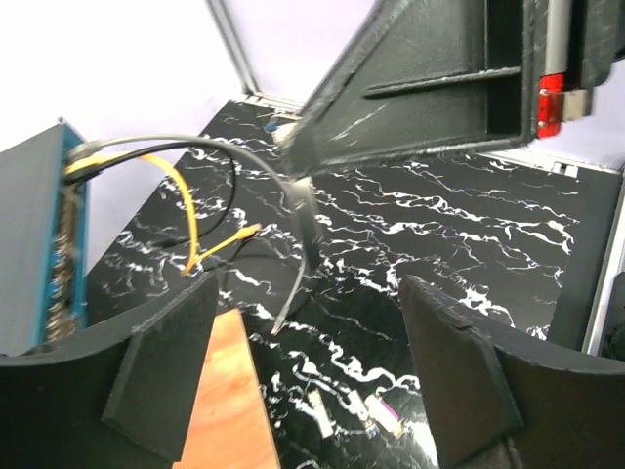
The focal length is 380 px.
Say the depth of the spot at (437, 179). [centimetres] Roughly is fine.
62
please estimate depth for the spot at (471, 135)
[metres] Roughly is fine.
0.13
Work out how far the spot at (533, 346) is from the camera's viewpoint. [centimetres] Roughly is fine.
8
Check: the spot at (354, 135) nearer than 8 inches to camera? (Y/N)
Y
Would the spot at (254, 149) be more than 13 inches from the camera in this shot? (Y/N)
Y
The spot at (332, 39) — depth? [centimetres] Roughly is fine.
66
